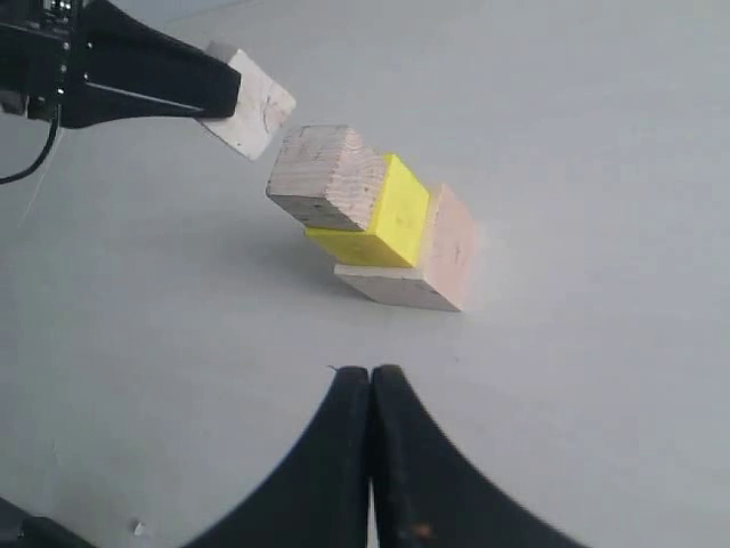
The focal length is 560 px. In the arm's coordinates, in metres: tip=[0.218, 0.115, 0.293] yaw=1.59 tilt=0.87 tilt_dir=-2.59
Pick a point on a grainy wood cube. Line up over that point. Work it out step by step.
Grainy wood cube: at (325, 182)
Going straight down, the gripper lands at: (598, 451)
Gap right in the picture ≈ -0.103 m
Gap up in the picture ≈ 0.141 m
Picture right, in the arm's axes = (cos(yaw), sin(yaw)) = (cos(1.59), sin(1.59)) = (-0.019, 1.000)
Picture up, in the arm's axes = (-sin(yaw), cos(yaw)) = (-1.000, -0.019)
Move = gap right × picture right + gap up × picture up = -0.103 × (-0.019, 1.000) + 0.141 × (-1.000, -0.019) = (-0.139, -0.106) m
New position = tip + move = (0.218, 0.115) + (-0.139, -0.106) = (0.079, 0.009) m
Distance to move = √((-0.139)² + (-0.106)²) = 0.175 m
Already lined up (within 0.02 m)? 0.175 ≥ 0.02, so no
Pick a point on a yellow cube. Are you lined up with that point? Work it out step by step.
Yellow cube: at (389, 242)
Going straight down, the gripper lands at: (598, 451)
Gap right in the picture ≈ -0.096 m
Gap up in the picture ≈ 0.126 m
Picture right, in the arm's axes = (cos(yaw), sin(yaw)) = (cos(1.59), sin(1.59)) = (-0.019, 1.000)
Picture up, in the arm's axes = (-sin(yaw), cos(yaw)) = (-1.000, -0.019)
Move = gap right × picture right + gap up × picture up = -0.096 × (-0.019, 1.000) + 0.126 × (-1.000, -0.019) = (-0.124, -0.098) m
New position = tip + move = (0.218, 0.115) + (-0.124, -0.098) = (0.094, 0.017) m
Distance to move = √((-0.124)² + (-0.098)²) = 0.158 m
Lined up (within 0.02 m)? 0.158 ≥ 0.02, so no
